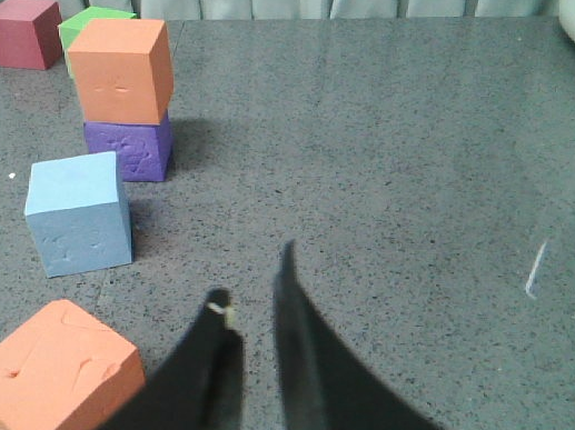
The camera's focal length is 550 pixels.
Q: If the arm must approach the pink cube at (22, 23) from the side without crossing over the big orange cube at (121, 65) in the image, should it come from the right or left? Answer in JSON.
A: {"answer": "left"}
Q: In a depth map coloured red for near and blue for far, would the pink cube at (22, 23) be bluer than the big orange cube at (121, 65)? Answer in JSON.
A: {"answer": "yes"}
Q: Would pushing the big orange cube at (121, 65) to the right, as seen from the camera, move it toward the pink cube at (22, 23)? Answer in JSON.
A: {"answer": "no"}
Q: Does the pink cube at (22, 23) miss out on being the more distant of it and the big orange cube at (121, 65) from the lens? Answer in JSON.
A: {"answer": "no"}
